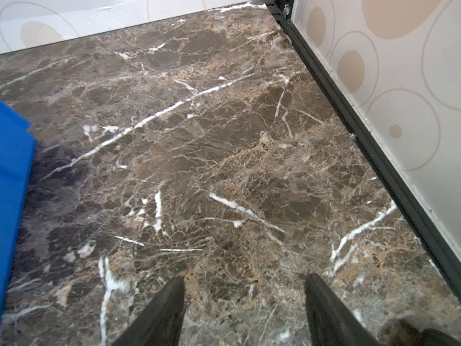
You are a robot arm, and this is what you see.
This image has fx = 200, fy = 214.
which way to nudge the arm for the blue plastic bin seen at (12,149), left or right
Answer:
Left
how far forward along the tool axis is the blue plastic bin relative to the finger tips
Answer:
5.0 inches
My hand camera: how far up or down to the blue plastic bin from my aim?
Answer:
Up by 0.8 inches
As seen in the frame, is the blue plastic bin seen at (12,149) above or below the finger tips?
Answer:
Above
